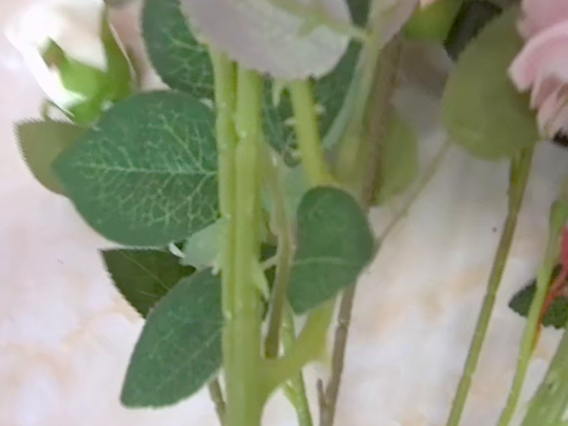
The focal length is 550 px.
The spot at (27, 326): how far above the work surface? 0.0 cm
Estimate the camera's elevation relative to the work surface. 21.3 cm
